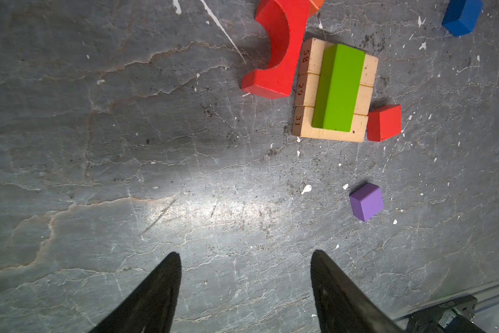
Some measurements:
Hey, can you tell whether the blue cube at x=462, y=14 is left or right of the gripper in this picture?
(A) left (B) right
(B)

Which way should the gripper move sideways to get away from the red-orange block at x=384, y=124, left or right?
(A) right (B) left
(B)

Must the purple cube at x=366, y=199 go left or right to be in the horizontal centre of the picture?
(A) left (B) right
(A)

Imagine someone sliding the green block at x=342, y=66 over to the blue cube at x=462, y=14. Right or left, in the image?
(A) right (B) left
(A)

